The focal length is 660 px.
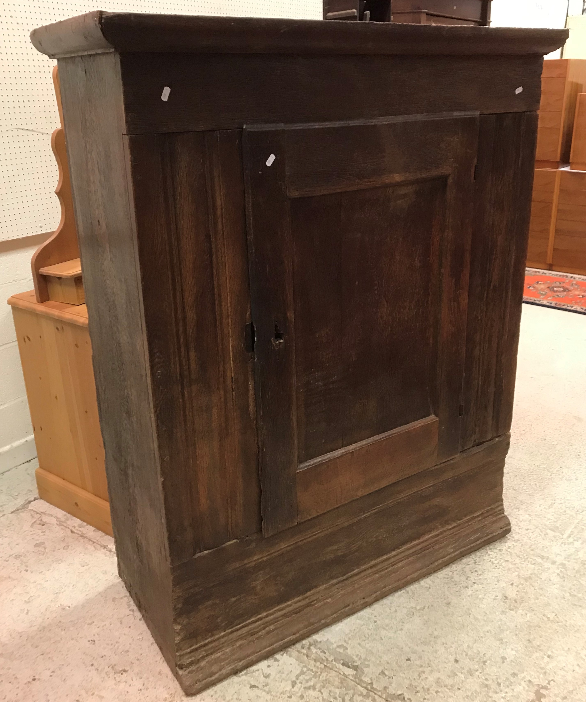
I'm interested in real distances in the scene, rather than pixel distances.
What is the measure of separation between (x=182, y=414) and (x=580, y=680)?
0.98 metres

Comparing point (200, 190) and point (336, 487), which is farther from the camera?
point (336, 487)

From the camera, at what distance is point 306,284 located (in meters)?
1.28

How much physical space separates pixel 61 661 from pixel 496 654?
3.07 feet

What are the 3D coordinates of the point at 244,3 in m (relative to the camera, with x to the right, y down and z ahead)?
(-0.17, -1.23, 2.35)

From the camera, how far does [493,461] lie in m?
1.74

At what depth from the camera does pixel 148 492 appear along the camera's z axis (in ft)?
4.34

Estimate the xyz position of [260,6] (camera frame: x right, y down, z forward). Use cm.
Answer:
(-12, -125, 240)

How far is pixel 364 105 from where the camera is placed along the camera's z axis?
1230mm

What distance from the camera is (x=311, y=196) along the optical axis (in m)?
1.22

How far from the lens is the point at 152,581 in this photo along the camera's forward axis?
143cm

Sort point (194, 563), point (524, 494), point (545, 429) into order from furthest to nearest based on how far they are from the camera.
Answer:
point (545, 429) → point (524, 494) → point (194, 563)

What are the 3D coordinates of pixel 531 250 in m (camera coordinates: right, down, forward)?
(1.52, -0.64, 4.23)

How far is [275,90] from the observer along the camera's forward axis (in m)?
1.12

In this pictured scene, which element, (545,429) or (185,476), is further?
(545,429)

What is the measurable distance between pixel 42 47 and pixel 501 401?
129 cm

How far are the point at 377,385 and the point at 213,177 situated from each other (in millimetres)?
599

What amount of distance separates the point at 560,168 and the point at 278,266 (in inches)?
133

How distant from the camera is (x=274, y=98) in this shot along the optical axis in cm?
113

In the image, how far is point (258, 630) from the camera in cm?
144

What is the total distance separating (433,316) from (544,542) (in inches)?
29.6

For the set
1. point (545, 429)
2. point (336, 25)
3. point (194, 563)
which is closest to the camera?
point (336, 25)

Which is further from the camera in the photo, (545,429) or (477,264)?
(545,429)
